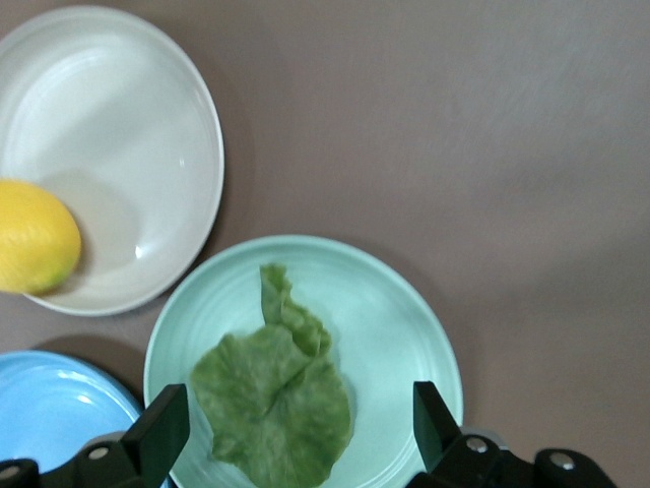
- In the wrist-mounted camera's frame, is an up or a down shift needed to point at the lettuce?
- Camera frame says down.
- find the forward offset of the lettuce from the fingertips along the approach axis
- 8 centimeters more.
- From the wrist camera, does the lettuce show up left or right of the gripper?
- Left, I think.
